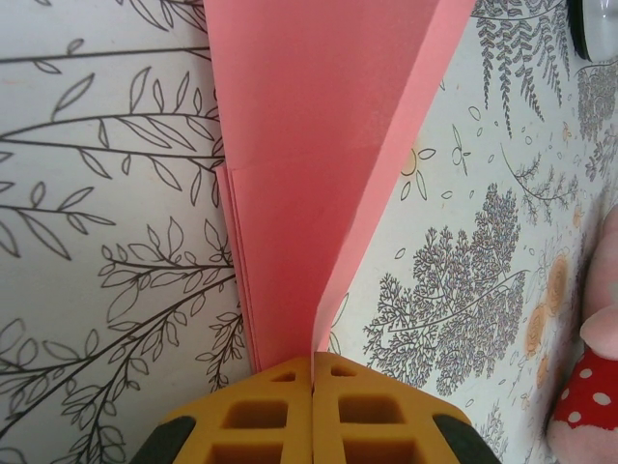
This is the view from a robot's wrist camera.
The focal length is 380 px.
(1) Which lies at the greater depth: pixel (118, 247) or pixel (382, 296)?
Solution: pixel (382, 296)
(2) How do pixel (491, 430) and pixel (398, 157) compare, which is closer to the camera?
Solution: pixel (398, 157)
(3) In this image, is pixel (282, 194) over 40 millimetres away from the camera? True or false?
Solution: true
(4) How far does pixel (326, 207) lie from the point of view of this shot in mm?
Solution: 84 millimetres
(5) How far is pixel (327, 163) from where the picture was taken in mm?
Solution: 82 millimetres
